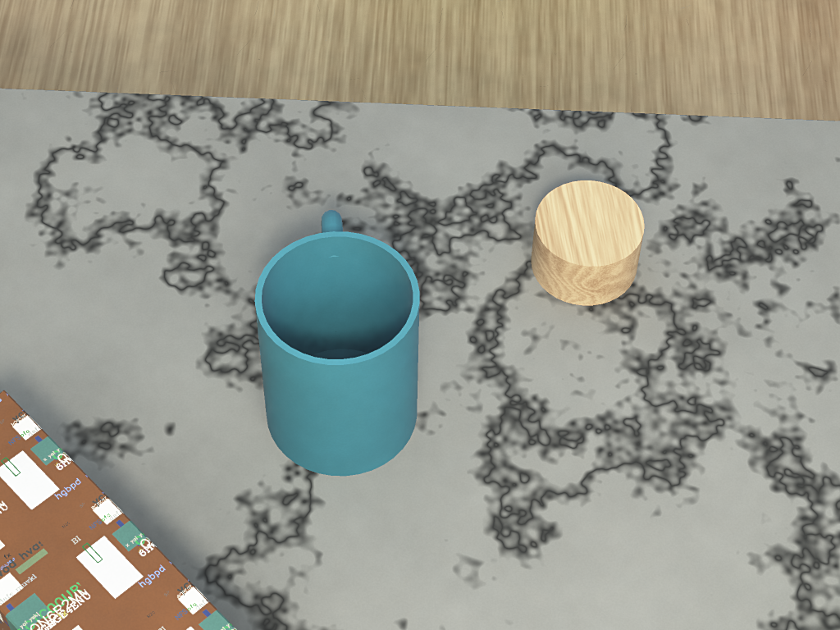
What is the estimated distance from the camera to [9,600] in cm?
75.5

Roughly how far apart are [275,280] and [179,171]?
6.71 inches

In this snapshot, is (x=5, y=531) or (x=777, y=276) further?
(x=777, y=276)

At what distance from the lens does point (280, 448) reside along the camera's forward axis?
2.968ft

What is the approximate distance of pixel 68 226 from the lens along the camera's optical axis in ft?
3.23

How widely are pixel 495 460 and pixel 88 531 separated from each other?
21.9 cm

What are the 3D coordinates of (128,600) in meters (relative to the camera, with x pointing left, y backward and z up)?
(0.118, -0.756, -0.116)

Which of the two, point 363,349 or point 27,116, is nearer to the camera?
point 363,349

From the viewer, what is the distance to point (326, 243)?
34.04 inches

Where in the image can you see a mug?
(339, 319)

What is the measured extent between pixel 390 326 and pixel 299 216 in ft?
0.38

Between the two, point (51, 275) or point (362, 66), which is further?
point (362, 66)

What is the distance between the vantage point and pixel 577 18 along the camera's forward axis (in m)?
2.06

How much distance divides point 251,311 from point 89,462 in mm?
116

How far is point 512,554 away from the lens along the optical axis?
0.88 metres

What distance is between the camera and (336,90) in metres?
1.99

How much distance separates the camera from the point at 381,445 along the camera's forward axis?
88.8cm

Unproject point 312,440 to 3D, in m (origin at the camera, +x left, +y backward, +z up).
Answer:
(0.051, -0.877, -0.059)
